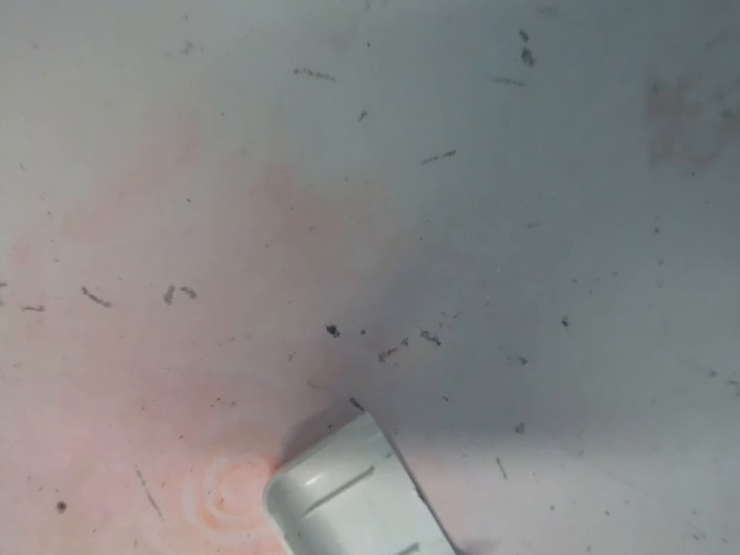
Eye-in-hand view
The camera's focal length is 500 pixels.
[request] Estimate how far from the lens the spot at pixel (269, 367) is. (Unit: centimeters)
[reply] 13.7 cm.
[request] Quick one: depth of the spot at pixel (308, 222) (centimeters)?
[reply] 14.2 cm.
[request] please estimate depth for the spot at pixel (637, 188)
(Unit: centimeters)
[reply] 14.8 cm.
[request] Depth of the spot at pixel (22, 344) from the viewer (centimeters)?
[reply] 13.3 cm.
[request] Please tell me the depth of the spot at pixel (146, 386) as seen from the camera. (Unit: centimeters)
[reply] 13.4 cm.
